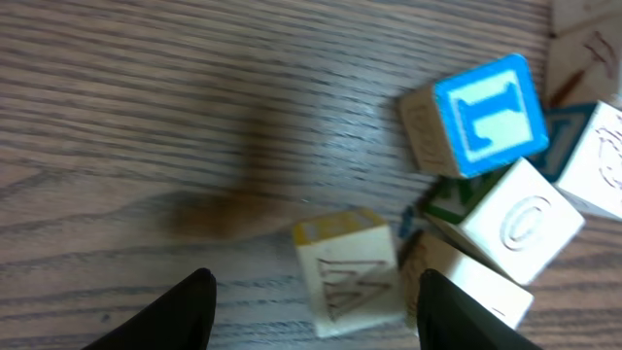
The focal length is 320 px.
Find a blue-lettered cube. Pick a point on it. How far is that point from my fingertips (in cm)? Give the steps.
Where the fingertips would meet: at (309, 287), depth ≈ 9.5 cm
Blue-lettered cube: at (471, 117), depth ≈ 9.3 cm
Forward = object depth − fingertip depth = 9.3 − 9.5 = -0.2 cm
Right of the fingertips ≈ 4.8 cm
Down from the fingertips ≈ -5.1 cm
Straight-line distance = √(forward² + right² + down²) = √((-0.2)² + 4.8² + (-5.1)²) = 7.0 cm
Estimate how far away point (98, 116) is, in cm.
11.5
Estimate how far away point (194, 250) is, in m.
0.121
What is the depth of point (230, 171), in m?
0.120
